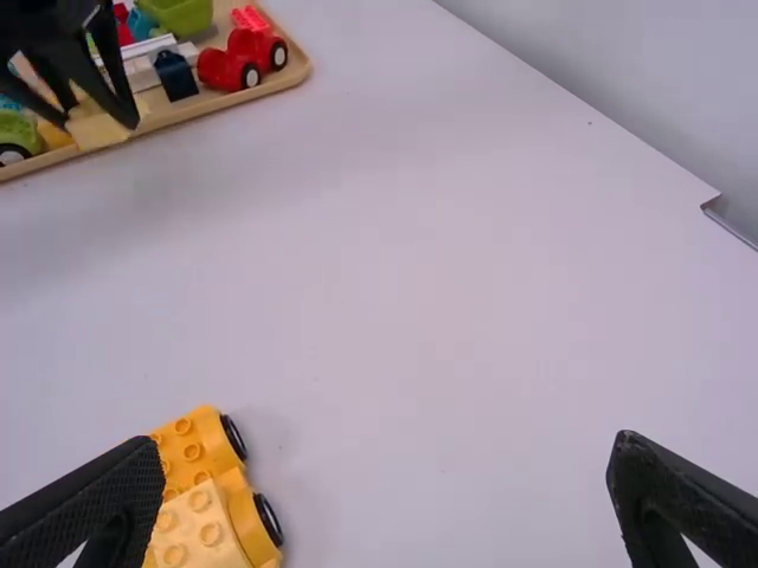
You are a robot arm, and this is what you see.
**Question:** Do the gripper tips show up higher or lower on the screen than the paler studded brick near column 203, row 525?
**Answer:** Higher.

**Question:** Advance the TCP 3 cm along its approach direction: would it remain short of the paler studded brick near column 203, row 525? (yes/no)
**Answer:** Yes.

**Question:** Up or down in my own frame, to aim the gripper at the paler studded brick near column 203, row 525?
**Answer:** Down.

